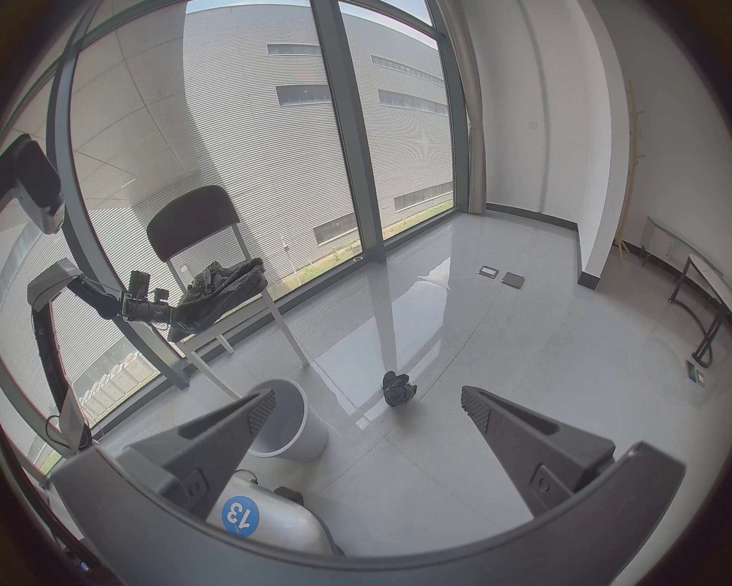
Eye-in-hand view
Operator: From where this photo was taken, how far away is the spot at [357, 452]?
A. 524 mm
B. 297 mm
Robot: A. 524 mm
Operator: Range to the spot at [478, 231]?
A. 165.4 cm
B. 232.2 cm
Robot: A. 165.4 cm
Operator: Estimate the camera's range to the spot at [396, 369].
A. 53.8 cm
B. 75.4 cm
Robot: B. 75.4 cm
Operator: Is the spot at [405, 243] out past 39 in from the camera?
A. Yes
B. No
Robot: A. Yes
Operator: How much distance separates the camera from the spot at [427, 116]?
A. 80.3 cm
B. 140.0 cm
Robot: B. 140.0 cm
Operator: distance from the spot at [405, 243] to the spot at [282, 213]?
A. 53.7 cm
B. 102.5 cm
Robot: B. 102.5 cm
